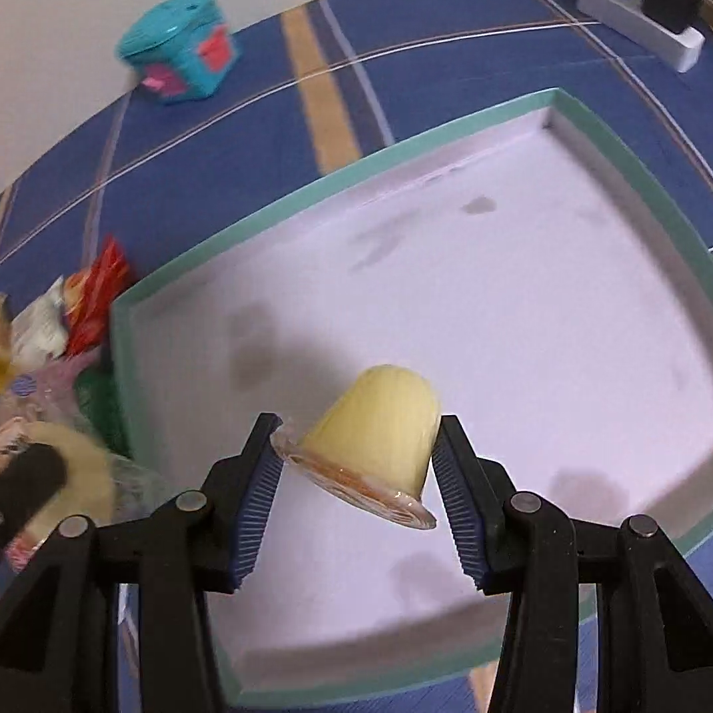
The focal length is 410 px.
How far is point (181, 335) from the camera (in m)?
0.222
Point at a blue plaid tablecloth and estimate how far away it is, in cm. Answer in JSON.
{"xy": [480, 14], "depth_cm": 26.5}
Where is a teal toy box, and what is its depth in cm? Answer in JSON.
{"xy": [180, 47], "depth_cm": 25.3}
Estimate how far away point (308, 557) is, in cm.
16.6
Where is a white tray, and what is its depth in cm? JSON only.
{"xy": [540, 110], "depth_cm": 19.9}
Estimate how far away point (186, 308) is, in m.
0.227
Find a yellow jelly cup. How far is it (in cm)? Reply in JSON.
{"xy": [380, 440], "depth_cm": 9.8}
